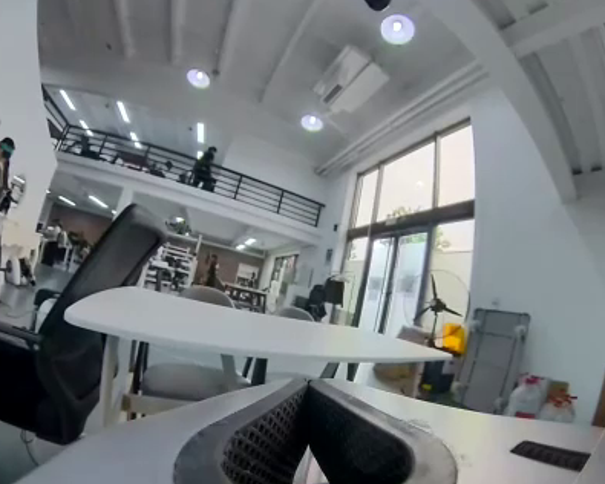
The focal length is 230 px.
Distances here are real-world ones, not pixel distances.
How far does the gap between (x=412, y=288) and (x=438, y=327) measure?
2.927 feet

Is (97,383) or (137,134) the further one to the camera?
(137,134)

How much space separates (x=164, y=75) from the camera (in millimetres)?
4752

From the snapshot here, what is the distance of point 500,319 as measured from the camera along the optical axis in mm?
1973

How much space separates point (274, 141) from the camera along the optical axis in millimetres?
6094

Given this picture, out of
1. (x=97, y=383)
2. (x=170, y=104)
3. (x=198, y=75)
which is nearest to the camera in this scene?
(x=97, y=383)

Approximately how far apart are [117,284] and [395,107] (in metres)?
5.600

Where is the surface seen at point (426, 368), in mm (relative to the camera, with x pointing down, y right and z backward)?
(1552, 1566, -2440)

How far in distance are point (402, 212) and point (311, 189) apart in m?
2.848

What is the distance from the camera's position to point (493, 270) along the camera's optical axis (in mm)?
2318

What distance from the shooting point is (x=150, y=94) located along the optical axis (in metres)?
4.756

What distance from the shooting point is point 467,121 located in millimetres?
3409

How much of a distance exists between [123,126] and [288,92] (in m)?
4.482

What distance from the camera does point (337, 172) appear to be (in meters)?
6.417

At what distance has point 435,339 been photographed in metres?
2.744

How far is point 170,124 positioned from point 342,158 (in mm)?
4524

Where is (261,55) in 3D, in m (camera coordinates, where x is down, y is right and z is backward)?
(-4.265, -0.914, -4.543)

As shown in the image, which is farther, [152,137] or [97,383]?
[152,137]

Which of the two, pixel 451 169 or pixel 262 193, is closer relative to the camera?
pixel 451 169

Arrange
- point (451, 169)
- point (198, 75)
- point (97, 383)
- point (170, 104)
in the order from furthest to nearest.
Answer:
point (170, 104) → point (198, 75) → point (451, 169) → point (97, 383)

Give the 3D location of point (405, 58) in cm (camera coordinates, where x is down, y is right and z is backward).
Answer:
(-348.0, 190.7, -360.2)

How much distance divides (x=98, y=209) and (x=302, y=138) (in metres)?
6.077

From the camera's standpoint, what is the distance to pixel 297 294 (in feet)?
18.721
